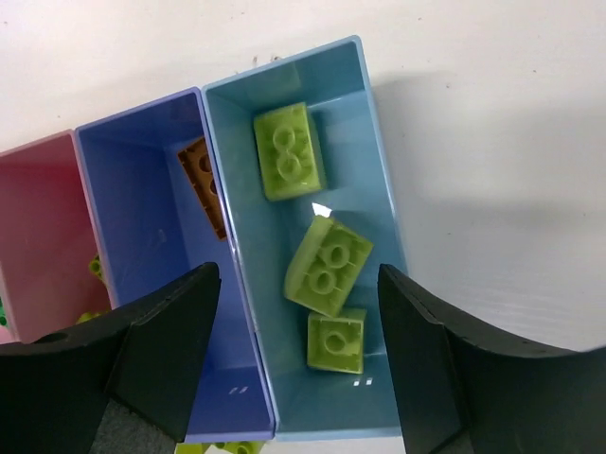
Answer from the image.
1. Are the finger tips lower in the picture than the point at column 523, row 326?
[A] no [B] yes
[A] no
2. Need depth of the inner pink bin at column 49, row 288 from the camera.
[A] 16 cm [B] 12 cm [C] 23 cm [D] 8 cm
[C] 23 cm
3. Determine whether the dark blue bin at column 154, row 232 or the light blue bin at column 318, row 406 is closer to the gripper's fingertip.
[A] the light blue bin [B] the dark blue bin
[A] the light blue bin
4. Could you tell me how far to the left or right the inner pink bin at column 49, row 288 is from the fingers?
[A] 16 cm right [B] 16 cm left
[B] 16 cm left
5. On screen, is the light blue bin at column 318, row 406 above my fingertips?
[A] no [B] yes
[A] no
